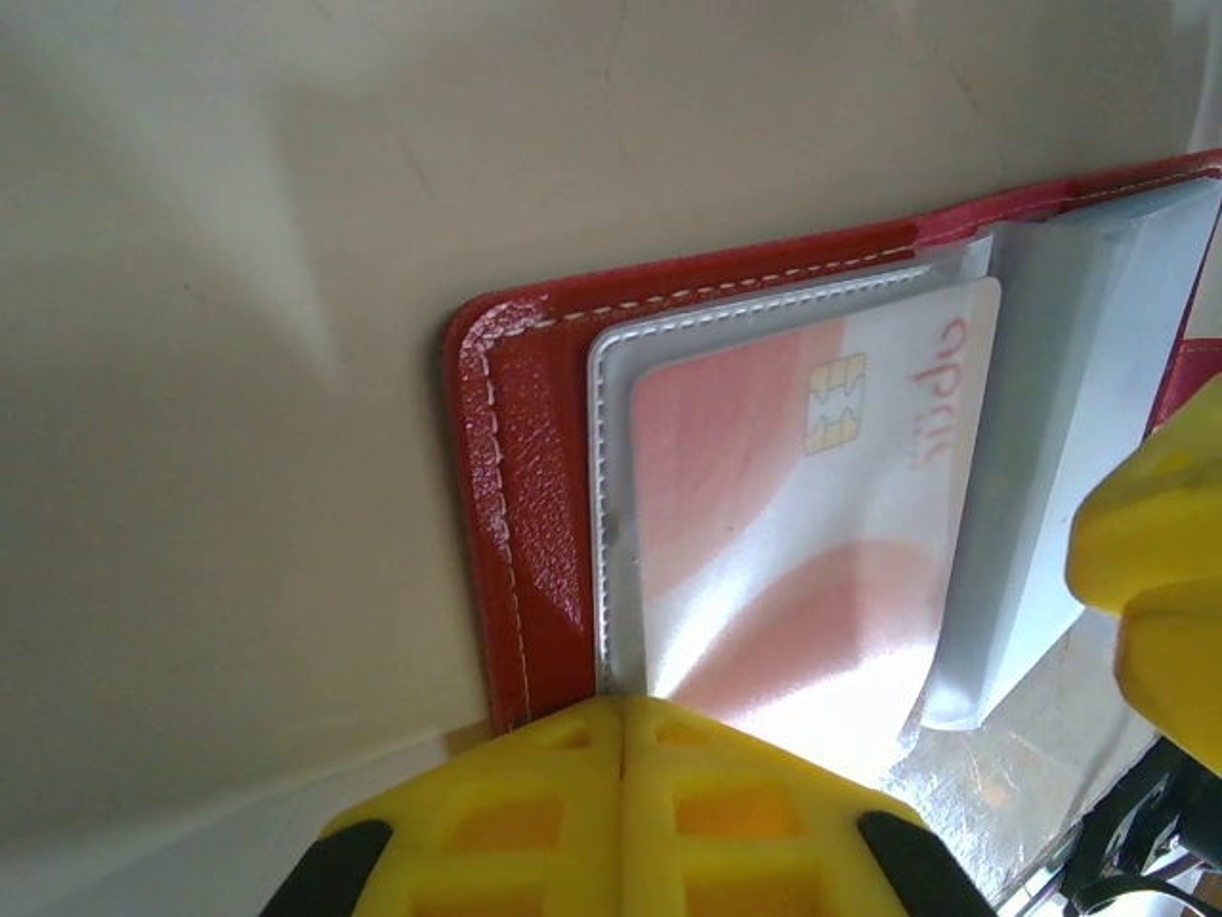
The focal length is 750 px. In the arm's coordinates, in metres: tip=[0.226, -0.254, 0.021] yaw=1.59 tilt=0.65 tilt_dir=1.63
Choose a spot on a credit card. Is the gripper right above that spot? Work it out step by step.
Credit card: pixel (802, 518)
Where the gripper would land: (601, 714)
Error right in the picture: about 0.025 m
Error up in the picture: about 0.024 m
Picture right, in the arm's axes = (cos(yaw), sin(yaw)) = (cos(1.59), sin(1.59)) = (-0.019, 1.000)
Picture up, in the arm's axes = (-sin(yaw), cos(yaw)) = (-1.000, -0.019)
Move = error right * picture right + error up * picture up = 0.025 * (-0.019, 1.000) + 0.024 * (-1.000, -0.019) = (-0.024, 0.025) m
Target = tip + move = (0.226, -0.254) + (-0.024, 0.025) = (0.202, -0.229) m
Distance to move = sqrt((-0.024)^2 + 0.025^2) = 0.035 m
Lined up (within 0.02 m)? 0.035 >= 0.02, so no
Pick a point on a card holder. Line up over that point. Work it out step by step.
Card holder: pixel (526, 497)
Where the gripper would land: (601, 714)
Error right in the picture: about -0.011 m
Error up in the picture: about 0.037 m
Picture right, in the arm's axes = (cos(yaw), sin(yaw)) = (cos(1.59), sin(1.59)) = (-0.019, 1.000)
Picture up, in the arm's axes = (-sin(yaw), cos(yaw)) = (-1.000, -0.019)
Move = error right * picture right + error up * picture up = -0.011 * (-0.019, 1.000) + 0.037 * (-1.000, -0.019) = (-0.037, -0.012) m
Target = tip + move = (0.226, -0.254) + (-0.037, -0.012) = (0.189, -0.266) m
Distance to move = sqrt((-0.037)^2 + (-0.012)^2) = 0.039 m
Lined up to begin with (within 0.02 m)? 0.039 >= 0.02, so no
